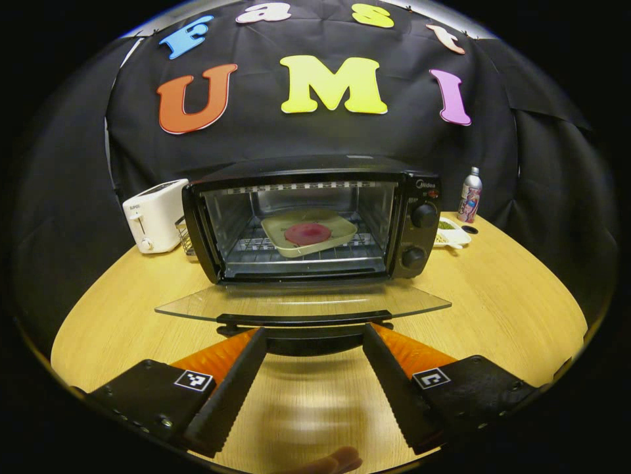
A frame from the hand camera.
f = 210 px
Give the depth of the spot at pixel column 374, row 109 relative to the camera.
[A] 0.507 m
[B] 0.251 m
A

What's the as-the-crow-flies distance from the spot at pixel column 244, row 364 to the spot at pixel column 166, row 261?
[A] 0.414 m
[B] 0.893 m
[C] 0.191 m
A

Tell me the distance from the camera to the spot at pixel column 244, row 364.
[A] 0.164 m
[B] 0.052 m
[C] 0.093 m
C

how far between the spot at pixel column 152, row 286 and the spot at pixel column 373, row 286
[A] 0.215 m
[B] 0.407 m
B

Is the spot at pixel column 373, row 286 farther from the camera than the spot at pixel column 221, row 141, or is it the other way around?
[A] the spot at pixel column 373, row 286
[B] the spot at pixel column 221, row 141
B

